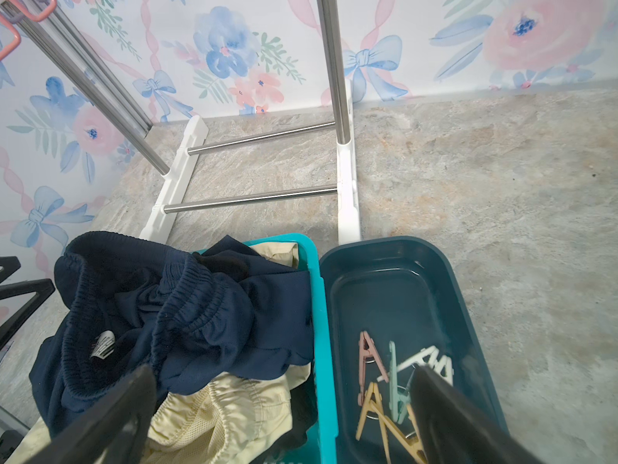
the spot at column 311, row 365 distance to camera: 28.3 centimetres.
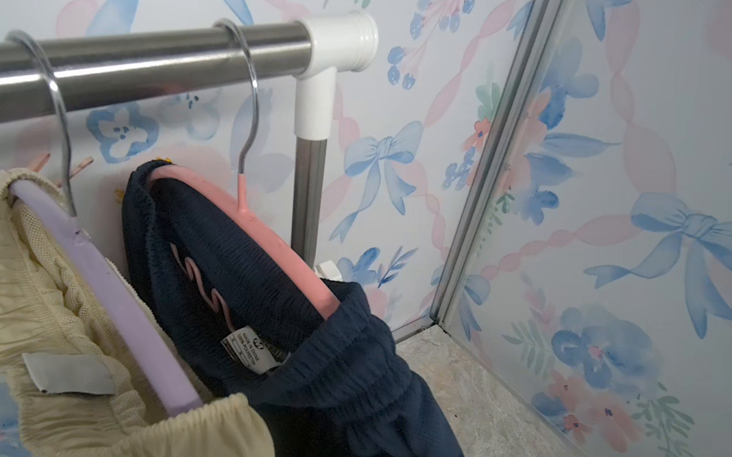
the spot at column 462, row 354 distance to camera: 81.0 centimetres.
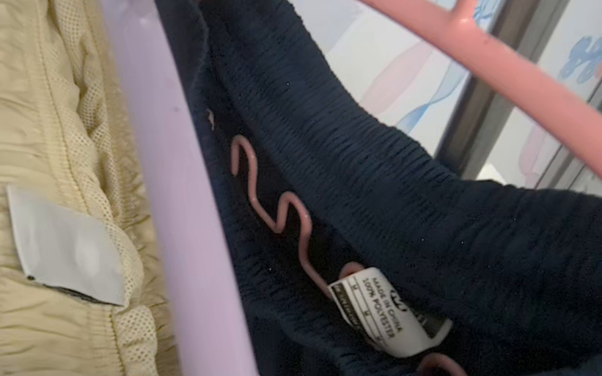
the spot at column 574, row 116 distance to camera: 12.7 centimetres.
